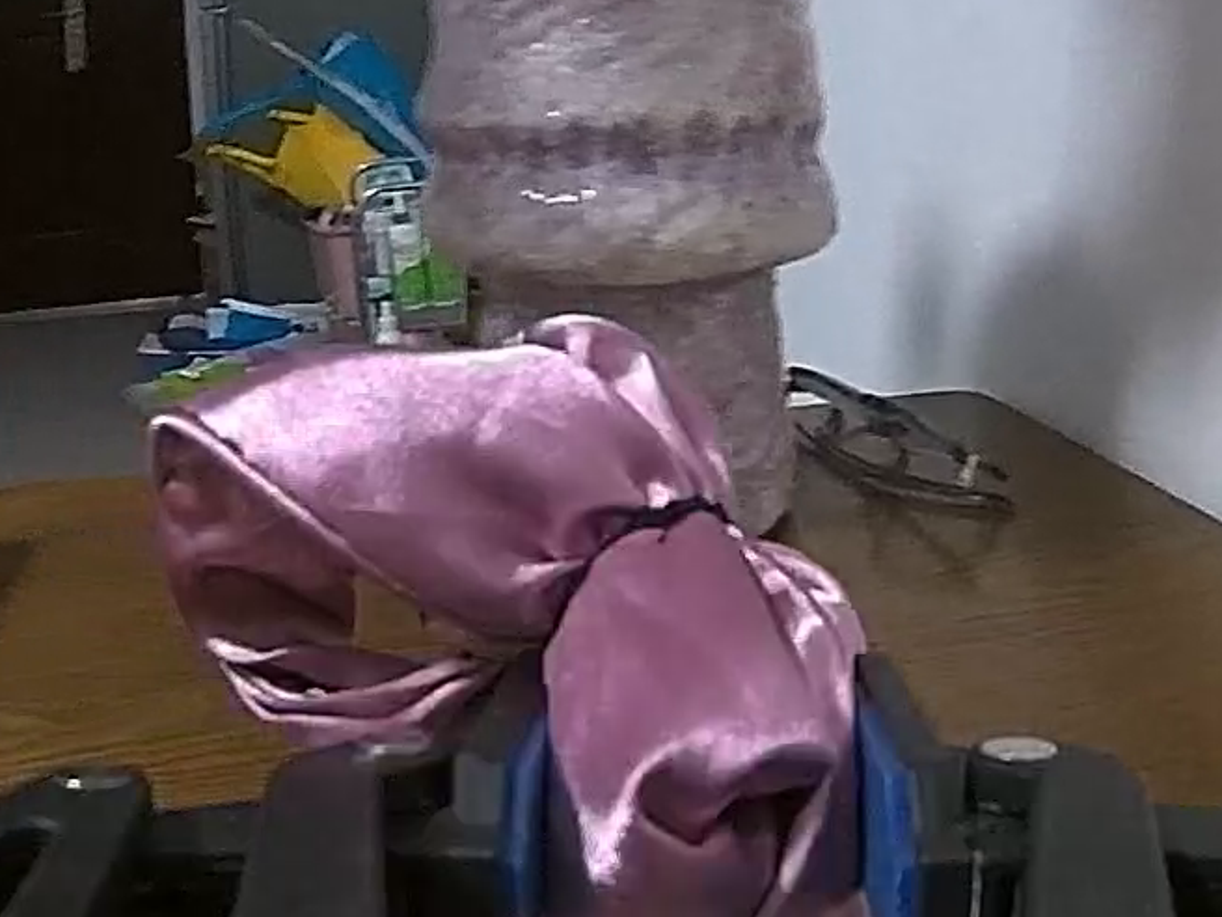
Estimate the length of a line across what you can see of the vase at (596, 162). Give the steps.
Real span ≈ 12.2 cm
Opposite edges: (433, 171), (820, 150)
Span in the image = √((820 − 433)² + (171 − 150)²) = 388 px
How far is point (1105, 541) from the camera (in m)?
0.45
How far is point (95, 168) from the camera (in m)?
4.40
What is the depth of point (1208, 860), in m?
0.09
